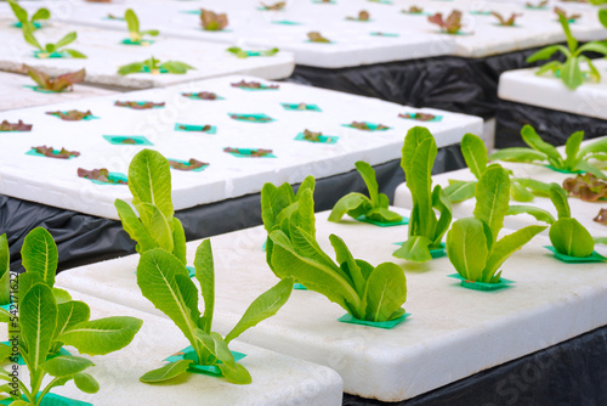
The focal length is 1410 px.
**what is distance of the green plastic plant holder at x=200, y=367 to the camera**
106.0 cm

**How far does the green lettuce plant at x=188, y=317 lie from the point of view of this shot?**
106.4 cm

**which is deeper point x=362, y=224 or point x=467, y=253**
Point x=362, y=224

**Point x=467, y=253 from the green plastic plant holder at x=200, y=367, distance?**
30.1 cm

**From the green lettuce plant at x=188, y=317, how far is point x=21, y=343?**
12.5 cm

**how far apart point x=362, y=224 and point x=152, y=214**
35.1 cm

